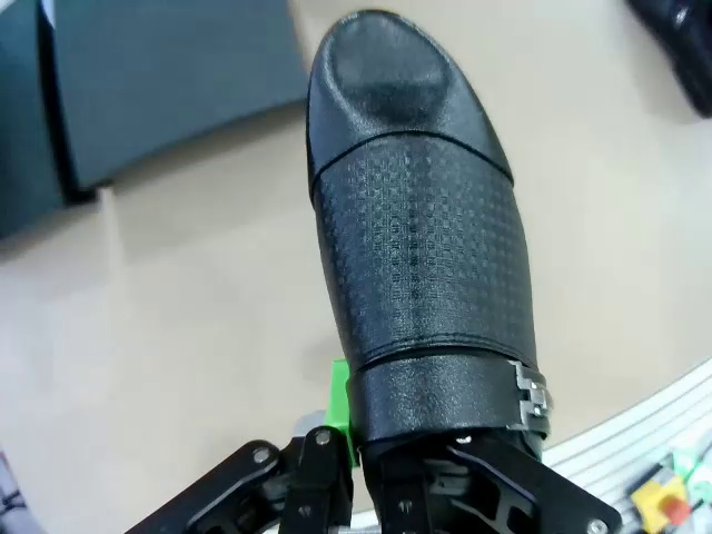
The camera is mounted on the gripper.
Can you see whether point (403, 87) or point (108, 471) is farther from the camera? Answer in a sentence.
I think point (108, 471).
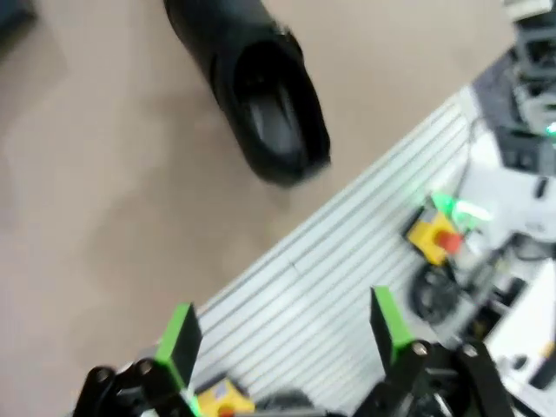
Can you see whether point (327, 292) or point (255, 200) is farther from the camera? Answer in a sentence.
I think point (327, 292).
